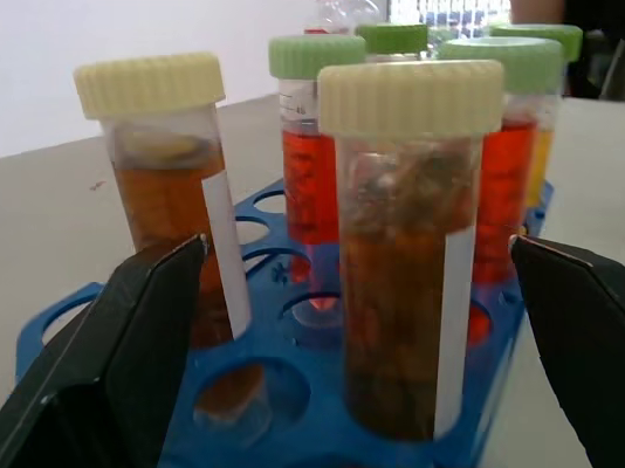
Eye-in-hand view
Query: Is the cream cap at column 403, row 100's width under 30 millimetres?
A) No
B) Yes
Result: B
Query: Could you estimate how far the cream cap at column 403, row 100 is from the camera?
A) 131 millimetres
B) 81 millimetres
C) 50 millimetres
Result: B
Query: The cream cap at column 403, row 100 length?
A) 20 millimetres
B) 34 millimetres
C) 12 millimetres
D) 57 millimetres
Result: B
